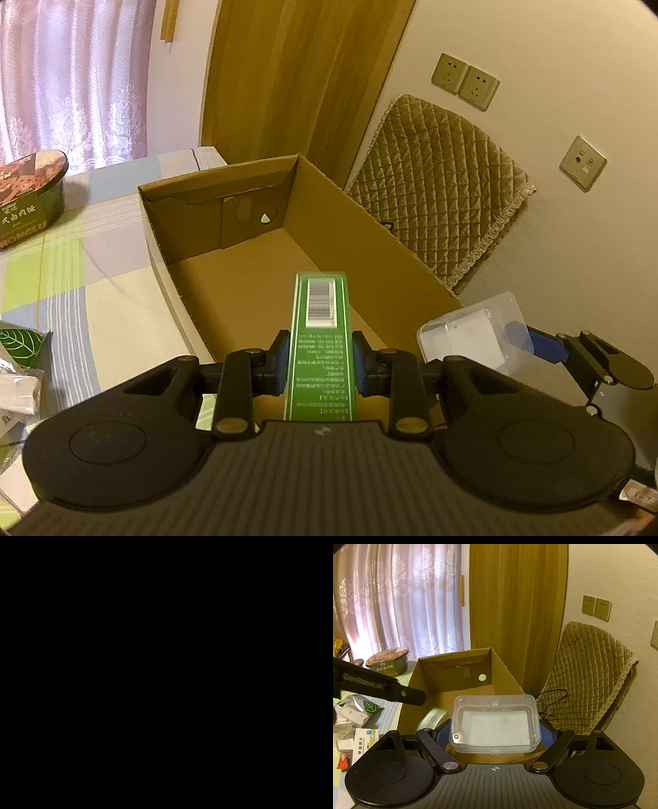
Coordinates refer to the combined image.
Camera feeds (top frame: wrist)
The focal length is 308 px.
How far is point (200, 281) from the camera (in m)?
0.364
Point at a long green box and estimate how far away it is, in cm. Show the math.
Pixel: (322, 342)
Edge pixels: (290, 347), (351, 347)
Size in pixels = 351 − 290 = 61 px
True size ≈ 2.7 cm
Depth = focal length × true size / size in pixels = 308 × 2.7 / 61 = 13.6 cm
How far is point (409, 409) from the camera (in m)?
0.066
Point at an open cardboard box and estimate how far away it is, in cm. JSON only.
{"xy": [230, 193], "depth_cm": 35.0}
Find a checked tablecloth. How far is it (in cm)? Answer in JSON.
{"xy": [61, 268], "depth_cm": 30.4}
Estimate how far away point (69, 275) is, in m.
0.302
